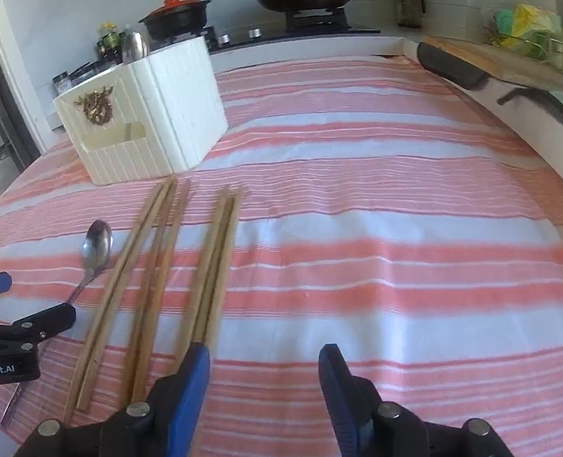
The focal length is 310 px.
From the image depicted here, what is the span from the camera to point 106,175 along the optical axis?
316mm

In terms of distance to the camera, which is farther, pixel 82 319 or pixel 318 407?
pixel 82 319

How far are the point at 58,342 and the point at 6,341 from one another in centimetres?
5.1

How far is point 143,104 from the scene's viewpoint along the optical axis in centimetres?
24.9

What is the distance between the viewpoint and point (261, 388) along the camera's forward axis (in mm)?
129

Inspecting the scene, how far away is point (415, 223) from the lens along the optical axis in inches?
7.70

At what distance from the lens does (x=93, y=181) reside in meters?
0.326

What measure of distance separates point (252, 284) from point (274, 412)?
0.254 ft

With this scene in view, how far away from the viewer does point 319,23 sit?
78.2 centimetres

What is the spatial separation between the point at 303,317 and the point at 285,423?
0.057 meters

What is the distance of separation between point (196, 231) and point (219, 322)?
3.37 inches

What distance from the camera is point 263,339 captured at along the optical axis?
0.491ft

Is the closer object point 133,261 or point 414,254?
point 414,254

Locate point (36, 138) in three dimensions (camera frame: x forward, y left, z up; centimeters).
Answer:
(71.3, 74.5, 31.2)

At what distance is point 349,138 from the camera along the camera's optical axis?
0.299 m

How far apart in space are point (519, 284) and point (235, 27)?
1321 mm

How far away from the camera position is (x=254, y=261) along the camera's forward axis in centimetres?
19.2

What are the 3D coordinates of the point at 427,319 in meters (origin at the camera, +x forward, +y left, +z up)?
(0.142, -0.076, -0.045)

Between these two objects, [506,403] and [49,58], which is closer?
[506,403]

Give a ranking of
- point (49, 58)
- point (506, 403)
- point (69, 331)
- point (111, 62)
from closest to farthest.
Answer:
point (506, 403), point (69, 331), point (49, 58), point (111, 62)

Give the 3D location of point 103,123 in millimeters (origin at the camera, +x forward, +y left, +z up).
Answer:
(267, 177, 112)

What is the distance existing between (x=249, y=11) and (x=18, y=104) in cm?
91.5

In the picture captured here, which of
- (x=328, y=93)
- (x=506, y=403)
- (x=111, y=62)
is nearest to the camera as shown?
(x=506, y=403)
